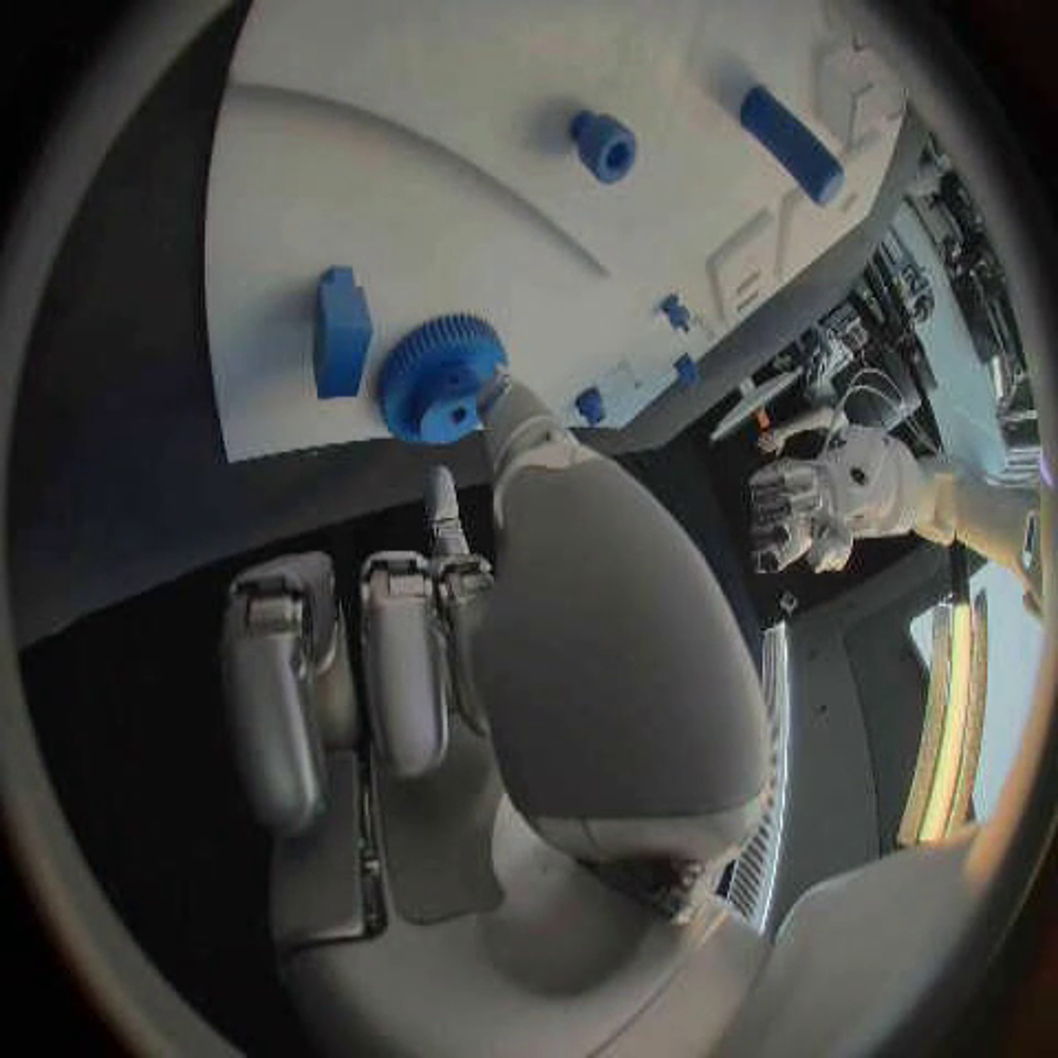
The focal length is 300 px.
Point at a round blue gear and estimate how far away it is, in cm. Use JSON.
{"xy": [430, 380], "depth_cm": 11.1}
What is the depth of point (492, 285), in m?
0.100
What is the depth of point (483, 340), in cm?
11.1
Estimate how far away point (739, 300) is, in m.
0.179
